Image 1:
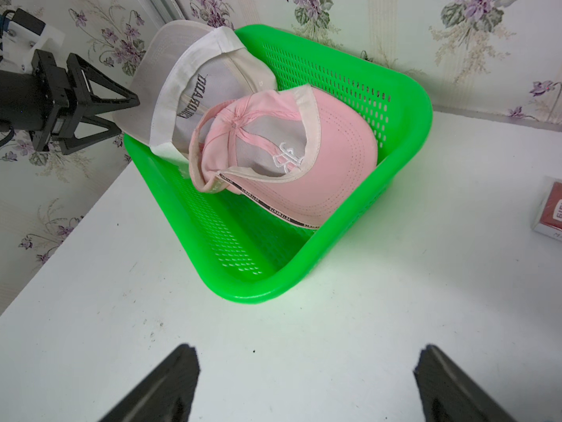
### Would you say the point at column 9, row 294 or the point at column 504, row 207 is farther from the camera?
the point at column 9, row 294

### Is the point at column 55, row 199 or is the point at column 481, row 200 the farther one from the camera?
the point at column 55, row 199

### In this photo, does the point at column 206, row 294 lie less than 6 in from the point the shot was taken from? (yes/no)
no

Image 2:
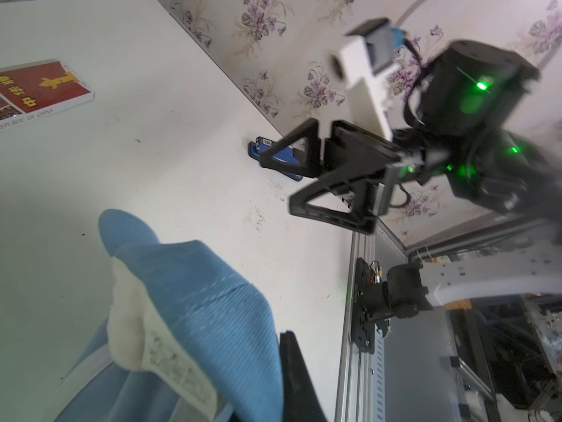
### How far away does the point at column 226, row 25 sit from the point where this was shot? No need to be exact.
approx. 22 in

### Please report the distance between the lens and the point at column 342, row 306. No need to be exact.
approx. 20 in

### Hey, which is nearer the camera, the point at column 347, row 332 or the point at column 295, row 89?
the point at column 347, row 332

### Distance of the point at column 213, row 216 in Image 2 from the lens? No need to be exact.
approx. 15 in

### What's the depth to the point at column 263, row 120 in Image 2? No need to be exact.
approx. 23 in

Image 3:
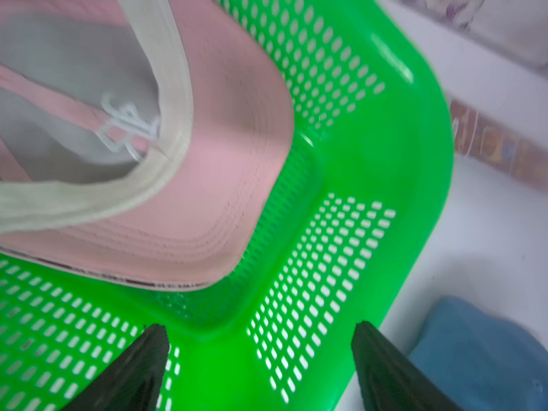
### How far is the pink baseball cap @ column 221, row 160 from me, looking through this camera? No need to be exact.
approx. 7 in

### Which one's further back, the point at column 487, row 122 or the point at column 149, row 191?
the point at column 487, row 122

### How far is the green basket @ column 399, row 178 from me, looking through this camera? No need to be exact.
approx. 6 in

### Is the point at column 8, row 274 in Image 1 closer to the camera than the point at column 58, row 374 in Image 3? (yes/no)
no

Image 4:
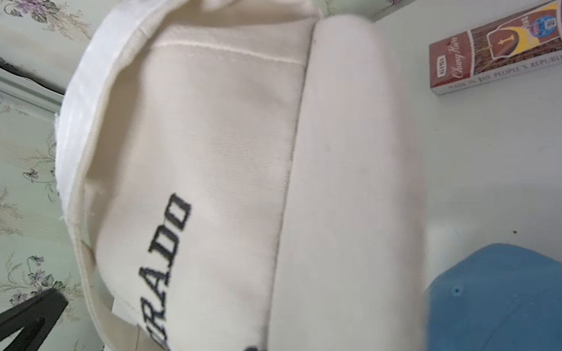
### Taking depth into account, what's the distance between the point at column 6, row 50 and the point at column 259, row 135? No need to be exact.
approx. 29 in

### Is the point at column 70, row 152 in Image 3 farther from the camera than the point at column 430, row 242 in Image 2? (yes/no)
no

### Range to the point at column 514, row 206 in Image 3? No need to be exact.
approx. 12 in

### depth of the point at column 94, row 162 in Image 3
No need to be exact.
approx. 6 in

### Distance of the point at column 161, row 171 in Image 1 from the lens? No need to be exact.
approx. 14 in

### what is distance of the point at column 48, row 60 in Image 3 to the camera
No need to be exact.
approx. 5 in

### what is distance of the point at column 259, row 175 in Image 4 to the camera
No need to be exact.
approx. 4 in

